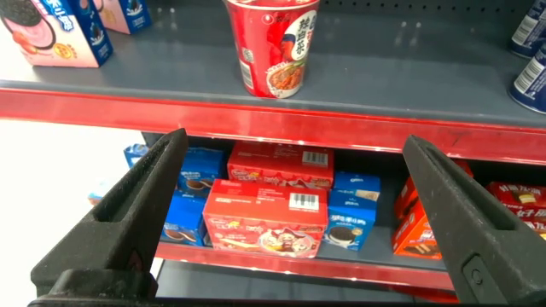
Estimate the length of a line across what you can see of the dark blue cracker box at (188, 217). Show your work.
True span ≈ 10.7 cm
Edge pixels: (182, 243), (193, 198)
Span in the image = sqrt((193 - 182)^2 + (243 - 198)^2) = 46 px
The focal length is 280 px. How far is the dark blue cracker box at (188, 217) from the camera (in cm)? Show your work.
Depth = focal length * true span / span in the image = 280 * 10.7 / 46 = 65.1 cm
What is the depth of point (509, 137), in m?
0.275
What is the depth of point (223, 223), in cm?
54.9
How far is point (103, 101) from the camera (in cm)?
32.9
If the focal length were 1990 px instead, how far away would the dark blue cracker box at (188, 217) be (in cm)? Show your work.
Depth = focal length * true span / span in the image = 1990 * 10.7 / 46 = 462.9 cm
